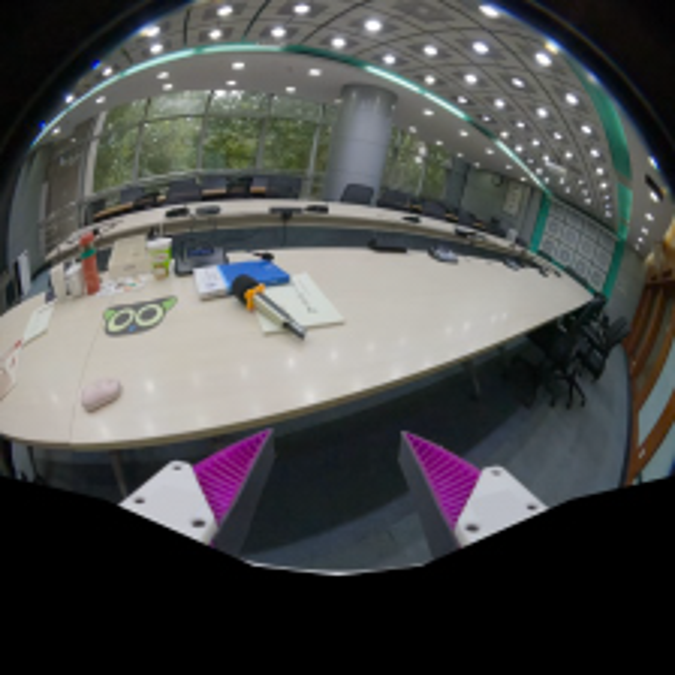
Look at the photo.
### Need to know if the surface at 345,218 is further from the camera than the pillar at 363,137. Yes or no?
No.

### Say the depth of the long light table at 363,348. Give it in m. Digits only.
0.620

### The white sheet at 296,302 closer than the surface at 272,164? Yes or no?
Yes.

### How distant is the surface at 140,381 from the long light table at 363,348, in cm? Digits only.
50.2

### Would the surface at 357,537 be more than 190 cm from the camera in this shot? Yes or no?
No.

